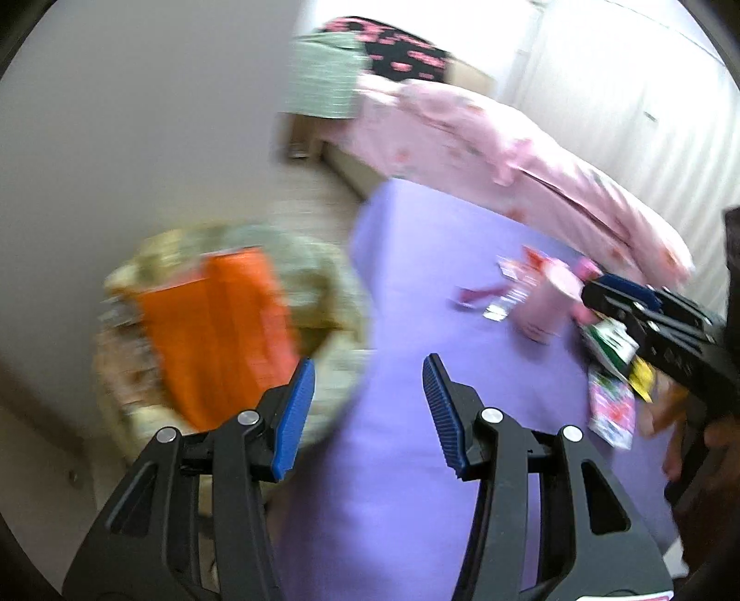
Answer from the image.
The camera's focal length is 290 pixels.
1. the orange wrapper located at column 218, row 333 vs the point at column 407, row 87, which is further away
point at column 407, row 87
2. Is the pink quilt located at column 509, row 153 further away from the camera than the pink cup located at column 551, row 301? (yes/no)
Yes
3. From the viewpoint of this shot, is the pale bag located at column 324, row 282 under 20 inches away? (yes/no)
Yes
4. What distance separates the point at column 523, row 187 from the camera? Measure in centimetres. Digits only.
67.1
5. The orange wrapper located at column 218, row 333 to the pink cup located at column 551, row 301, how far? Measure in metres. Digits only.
0.289
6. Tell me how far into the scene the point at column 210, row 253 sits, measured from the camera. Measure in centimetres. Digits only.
22.9
